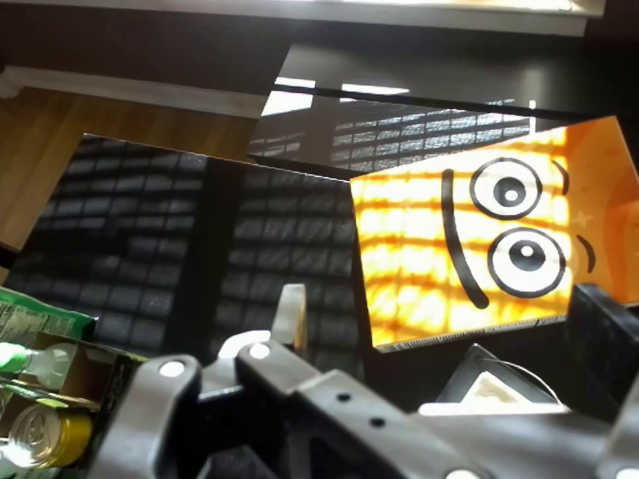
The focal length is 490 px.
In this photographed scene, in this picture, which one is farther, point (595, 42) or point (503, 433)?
point (595, 42)

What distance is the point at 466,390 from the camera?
0.400 m

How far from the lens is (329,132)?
953 millimetres

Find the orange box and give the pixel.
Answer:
(485,233)

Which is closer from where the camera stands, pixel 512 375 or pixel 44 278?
pixel 512 375

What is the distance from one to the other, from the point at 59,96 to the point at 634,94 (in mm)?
2022

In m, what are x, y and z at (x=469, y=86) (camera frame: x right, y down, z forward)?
(0.282, -0.289, 0.905)

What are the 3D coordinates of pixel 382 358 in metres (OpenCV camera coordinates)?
(0.067, 0.126, 0.511)

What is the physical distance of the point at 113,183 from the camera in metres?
0.721

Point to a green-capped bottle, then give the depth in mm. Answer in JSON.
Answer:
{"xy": [46, 362], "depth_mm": 510}

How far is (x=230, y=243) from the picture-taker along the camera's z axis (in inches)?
24.69

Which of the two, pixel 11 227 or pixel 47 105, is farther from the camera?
pixel 47 105

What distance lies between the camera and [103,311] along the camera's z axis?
2.101 ft

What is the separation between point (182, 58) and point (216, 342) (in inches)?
46.40

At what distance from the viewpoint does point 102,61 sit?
1.702m

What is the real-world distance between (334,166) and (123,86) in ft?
4.130

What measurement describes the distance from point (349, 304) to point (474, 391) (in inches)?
7.51

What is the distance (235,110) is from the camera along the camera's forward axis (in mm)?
1711

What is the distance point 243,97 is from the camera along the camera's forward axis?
5.333 feet
